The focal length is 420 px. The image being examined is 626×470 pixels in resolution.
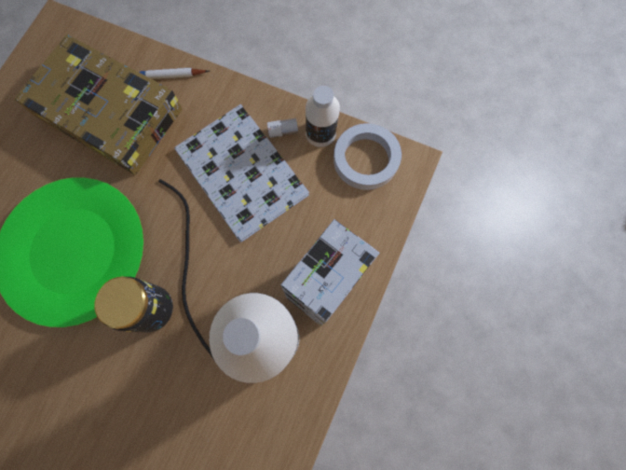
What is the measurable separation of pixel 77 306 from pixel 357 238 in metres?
0.457

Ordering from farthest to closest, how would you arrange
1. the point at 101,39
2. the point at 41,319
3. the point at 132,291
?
the point at 101,39 > the point at 41,319 > the point at 132,291

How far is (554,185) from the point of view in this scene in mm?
1385

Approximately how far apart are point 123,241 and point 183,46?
3.582ft

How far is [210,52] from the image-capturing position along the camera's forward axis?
1.489 meters

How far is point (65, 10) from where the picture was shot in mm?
787

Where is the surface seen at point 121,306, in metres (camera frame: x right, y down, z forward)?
(-0.251, 0.094, 0.535)

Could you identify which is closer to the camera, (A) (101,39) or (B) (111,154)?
(B) (111,154)

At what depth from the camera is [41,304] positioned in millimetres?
640

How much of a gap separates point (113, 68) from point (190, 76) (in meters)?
0.130

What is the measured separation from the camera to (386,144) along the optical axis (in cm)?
71.0

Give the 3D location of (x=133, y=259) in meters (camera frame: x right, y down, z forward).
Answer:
(-0.289, 0.040, 0.657)

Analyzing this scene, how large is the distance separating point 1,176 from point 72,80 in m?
0.213

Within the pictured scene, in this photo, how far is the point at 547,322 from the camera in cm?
128.1

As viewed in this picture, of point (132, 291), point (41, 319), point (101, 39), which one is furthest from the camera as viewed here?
point (101, 39)

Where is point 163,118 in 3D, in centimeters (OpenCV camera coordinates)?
(-25.4, -19.7, 69.8)

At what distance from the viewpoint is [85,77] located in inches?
26.89

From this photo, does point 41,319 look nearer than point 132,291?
No

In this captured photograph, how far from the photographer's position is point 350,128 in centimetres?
70.7

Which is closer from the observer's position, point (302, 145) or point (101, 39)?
point (302, 145)

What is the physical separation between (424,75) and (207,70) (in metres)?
0.961

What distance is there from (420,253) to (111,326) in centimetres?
99.4

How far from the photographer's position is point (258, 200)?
68.5cm
